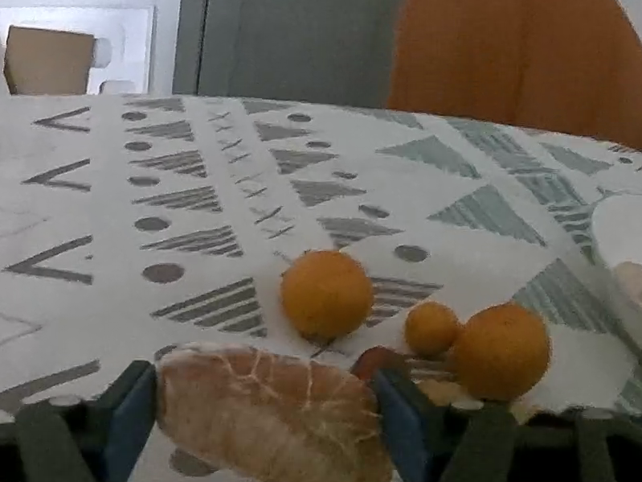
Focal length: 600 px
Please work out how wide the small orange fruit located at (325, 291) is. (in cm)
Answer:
approx. 3.7 centimetres
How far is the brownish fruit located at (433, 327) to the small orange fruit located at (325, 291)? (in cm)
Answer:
approx. 4.9 centimetres
